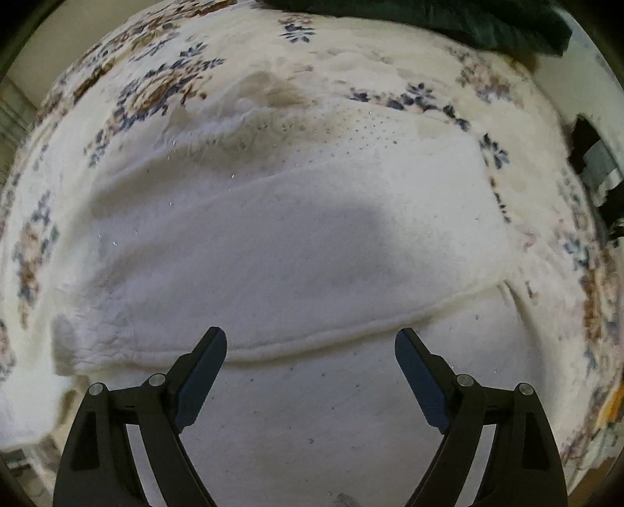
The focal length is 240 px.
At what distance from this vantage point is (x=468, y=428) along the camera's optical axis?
46 millimetres

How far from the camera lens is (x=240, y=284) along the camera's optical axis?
0.132m

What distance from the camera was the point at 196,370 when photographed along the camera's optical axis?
0.259 ft

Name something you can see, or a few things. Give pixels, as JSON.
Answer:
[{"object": "garment", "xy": [293, 233]}, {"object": "blanket", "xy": [163, 85]}, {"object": "dark green cloth", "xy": [429, 19]}]

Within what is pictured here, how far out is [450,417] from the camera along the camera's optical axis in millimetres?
56

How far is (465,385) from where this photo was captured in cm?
6.4

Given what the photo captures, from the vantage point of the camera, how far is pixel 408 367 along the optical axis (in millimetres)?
93

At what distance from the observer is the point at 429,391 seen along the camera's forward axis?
7.3cm

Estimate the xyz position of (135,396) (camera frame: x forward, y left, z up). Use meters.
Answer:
(0.056, 0.058, -0.044)

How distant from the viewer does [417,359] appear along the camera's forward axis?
0.086m
